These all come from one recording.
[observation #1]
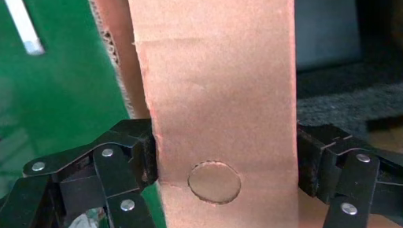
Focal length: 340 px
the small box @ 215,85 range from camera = 12 cm
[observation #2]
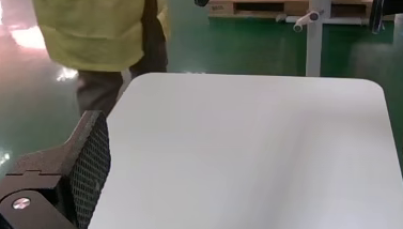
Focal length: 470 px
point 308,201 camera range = 67 cm
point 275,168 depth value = 73 cm
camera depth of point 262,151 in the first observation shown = 13 cm
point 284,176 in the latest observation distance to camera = 71 cm
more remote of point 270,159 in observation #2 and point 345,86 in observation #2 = point 345,86 in observation #2
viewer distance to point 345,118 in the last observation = 83 cm
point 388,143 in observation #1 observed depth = 44 cm
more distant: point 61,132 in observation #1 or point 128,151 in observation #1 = point 61,132 in observation #1
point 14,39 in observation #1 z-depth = 132 cm
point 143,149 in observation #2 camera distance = 77 cm
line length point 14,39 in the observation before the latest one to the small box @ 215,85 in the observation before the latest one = 145 cm
